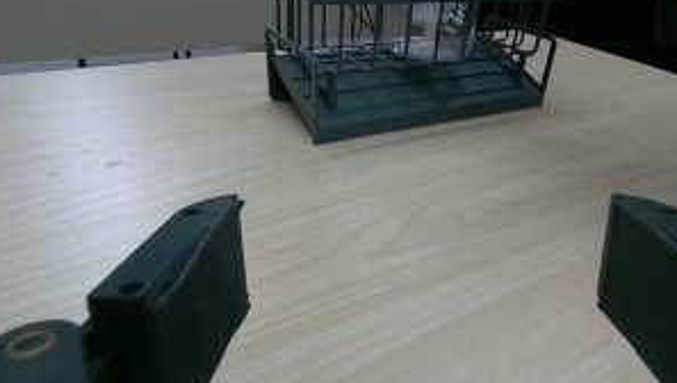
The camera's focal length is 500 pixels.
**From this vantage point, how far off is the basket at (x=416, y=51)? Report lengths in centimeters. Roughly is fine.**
40 centimeters

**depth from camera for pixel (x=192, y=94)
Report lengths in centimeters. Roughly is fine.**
42 centimeters

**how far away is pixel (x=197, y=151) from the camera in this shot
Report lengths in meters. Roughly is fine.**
0.33 meters

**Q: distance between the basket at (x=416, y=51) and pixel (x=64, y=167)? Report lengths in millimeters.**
266 millimeters

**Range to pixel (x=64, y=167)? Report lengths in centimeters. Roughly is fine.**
30 centimeters

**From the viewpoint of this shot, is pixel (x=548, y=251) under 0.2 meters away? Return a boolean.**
false

